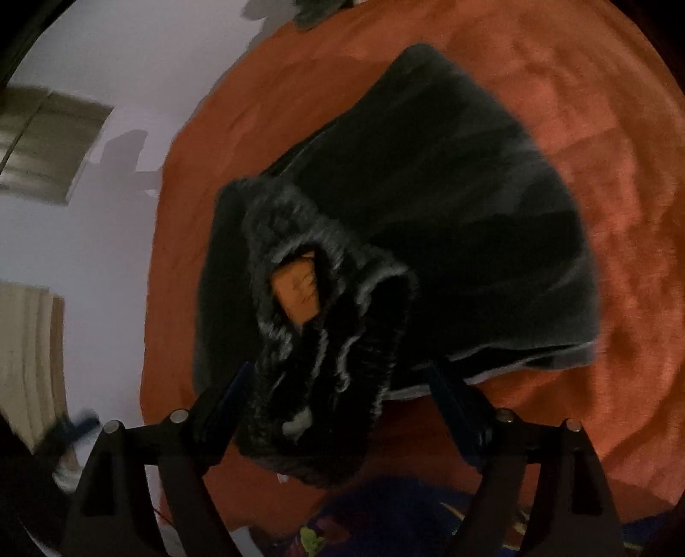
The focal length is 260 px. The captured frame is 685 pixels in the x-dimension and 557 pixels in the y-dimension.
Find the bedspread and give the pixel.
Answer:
[600,128]

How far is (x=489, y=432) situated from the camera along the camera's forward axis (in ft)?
0.214
